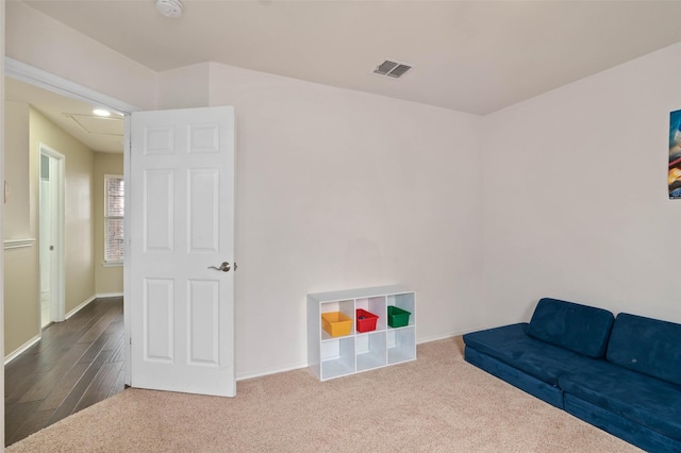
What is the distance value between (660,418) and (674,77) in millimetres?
2318

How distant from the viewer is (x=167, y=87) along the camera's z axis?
2.83 meters

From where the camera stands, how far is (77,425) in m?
2.12

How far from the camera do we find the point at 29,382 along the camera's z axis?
2699 millimetres

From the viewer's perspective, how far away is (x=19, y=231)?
3.29m

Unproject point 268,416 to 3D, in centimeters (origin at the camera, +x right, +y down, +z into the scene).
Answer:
(-48, 127, 225)

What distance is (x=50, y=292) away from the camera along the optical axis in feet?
14.3

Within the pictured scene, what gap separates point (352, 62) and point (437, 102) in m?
1.30

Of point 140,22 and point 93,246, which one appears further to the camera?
point 93,246

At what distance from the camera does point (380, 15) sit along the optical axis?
2.08m

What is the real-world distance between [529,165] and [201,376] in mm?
3592

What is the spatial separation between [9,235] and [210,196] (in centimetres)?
221

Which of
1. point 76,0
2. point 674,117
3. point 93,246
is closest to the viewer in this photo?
point 76,0

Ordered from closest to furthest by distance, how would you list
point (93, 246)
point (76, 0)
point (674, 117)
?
point (76, 0), point (674, 117), point (93, 246)

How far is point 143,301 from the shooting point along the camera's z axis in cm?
257

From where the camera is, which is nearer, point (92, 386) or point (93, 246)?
point (92, 386)

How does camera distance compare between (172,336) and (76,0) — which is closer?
(76,0)

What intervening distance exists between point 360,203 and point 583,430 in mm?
2328

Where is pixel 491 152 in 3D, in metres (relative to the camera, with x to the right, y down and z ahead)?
(1.74, -0.86, 3.89)

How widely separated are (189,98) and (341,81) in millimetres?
1289

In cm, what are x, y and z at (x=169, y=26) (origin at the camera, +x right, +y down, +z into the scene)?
(-111, -131, 219)

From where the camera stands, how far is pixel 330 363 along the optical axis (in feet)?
10.0

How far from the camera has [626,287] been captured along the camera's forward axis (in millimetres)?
2707
